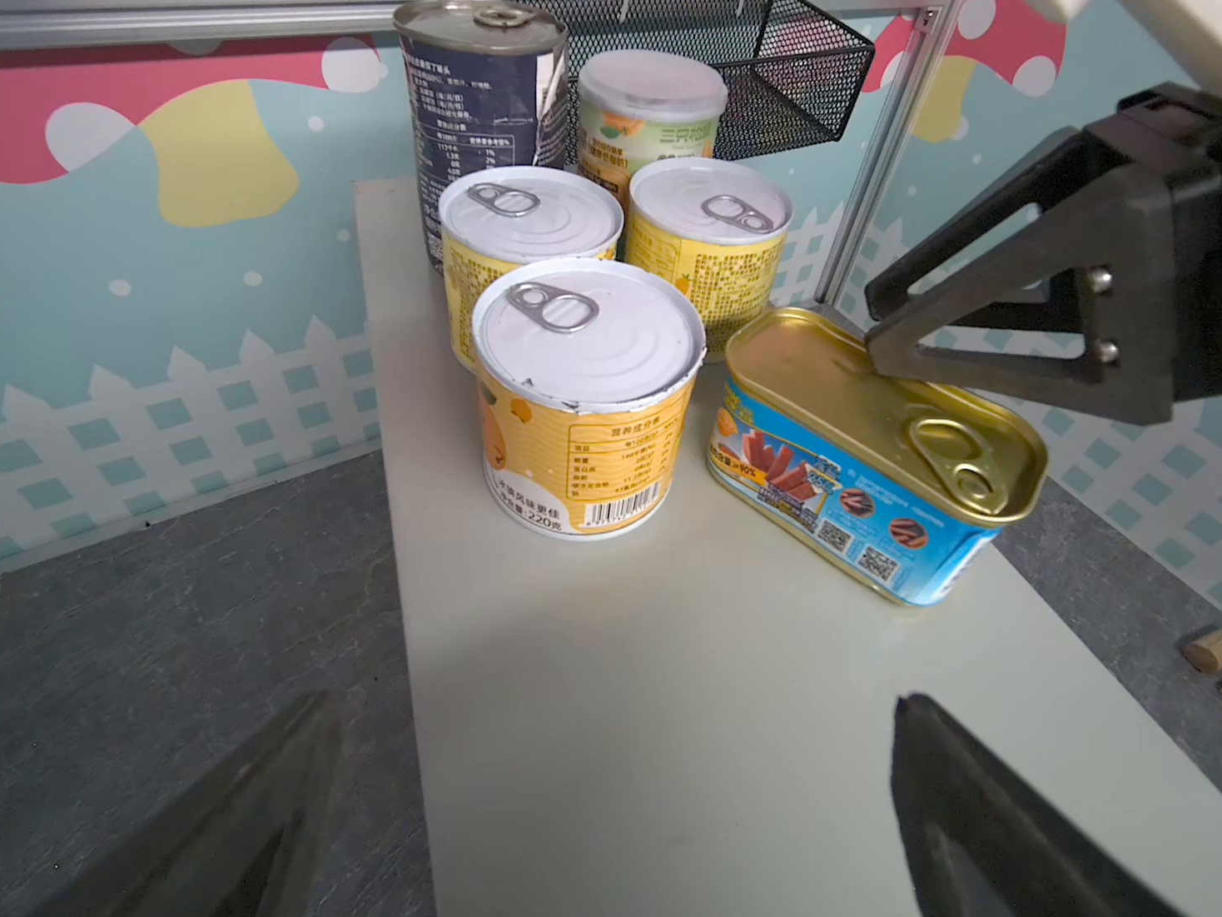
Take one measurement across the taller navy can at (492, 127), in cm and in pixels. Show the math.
Real size ≈ 6.9 cm
Edges: (414, 139), (567, 117)
Size in the image = √((567 - 414)² + (139 - 117)²) = 155 px
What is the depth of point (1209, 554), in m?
0.66
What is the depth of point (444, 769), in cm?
14.6
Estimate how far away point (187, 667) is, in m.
0.48
